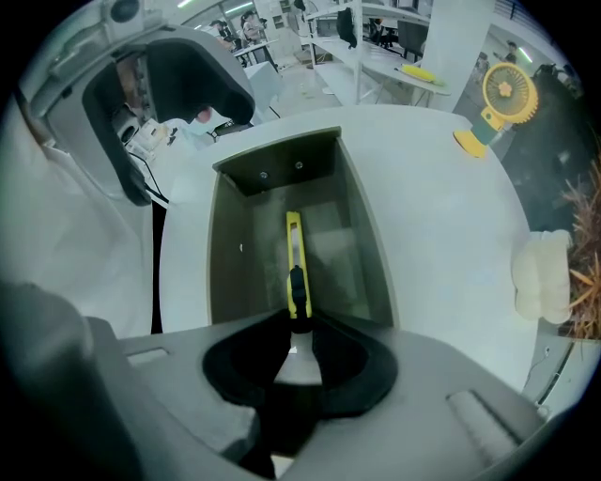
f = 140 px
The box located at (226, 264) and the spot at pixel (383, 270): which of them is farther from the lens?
the box located at (226, 264)
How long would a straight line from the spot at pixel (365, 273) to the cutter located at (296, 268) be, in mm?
54 millimetres
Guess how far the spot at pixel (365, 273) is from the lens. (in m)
0.100 metres
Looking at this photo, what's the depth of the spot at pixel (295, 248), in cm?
12.2 centimetres
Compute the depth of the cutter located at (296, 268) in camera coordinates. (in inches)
4.4 inches
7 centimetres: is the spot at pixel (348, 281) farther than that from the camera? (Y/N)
Y
